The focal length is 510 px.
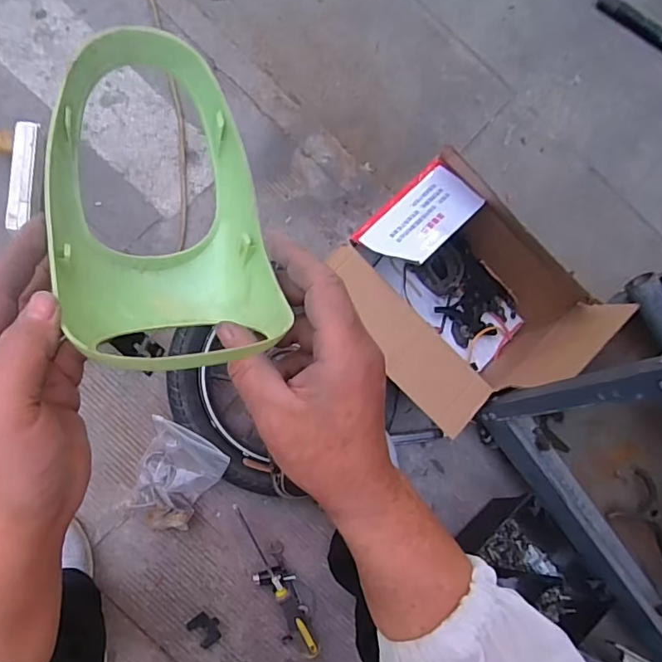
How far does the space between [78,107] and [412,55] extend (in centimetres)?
97.2

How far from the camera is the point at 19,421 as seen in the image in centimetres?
19.8

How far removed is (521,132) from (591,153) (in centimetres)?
14.4

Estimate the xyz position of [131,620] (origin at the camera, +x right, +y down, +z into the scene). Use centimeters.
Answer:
(-30.0, 43.7, 67.9)

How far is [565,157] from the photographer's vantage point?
1102mm

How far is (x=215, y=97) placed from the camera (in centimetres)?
27.6

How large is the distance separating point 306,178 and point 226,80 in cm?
22.2

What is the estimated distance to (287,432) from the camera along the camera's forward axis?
0.848ft

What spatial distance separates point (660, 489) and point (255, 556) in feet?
2.210

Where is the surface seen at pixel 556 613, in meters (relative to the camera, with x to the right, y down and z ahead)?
(0.361, 0.464, 0.819)

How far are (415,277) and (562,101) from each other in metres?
0.499

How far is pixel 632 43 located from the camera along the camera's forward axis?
120.9 cm

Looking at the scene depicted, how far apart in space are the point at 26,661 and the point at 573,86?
128.3cm

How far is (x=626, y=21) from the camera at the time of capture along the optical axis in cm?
122.3

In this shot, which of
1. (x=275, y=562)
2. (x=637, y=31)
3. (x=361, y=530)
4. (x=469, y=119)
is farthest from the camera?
(x=637, y=31)

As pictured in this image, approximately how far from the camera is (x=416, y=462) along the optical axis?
0.861m

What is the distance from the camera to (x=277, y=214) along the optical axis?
0.916m

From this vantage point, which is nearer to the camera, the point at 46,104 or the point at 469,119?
the point at 46,104

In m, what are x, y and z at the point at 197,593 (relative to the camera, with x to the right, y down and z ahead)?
(-0.206, 0.406, 0.712)

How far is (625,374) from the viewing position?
580 millimetres

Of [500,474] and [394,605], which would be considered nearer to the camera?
[394,605]

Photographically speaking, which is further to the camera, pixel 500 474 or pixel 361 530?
pixel 500 474

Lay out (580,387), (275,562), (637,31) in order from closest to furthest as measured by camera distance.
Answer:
1. (580,387)
2. (275,562)
3. (637,31)
